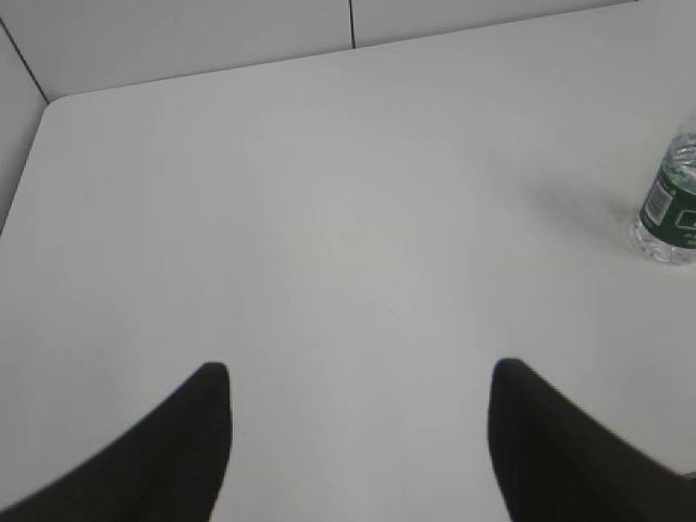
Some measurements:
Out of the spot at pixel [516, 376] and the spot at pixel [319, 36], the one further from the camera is the spot at pixel [319, 36].
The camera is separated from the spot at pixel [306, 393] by 386 mm.
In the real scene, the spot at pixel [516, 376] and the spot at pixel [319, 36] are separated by 647 mm, point to point.
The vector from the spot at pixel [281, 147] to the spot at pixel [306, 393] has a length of 289 mm.
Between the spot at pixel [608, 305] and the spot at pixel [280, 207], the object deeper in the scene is the spot at pixel [280, 207].
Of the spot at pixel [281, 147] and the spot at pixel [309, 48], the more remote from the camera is the spot at pixel [309, 48].
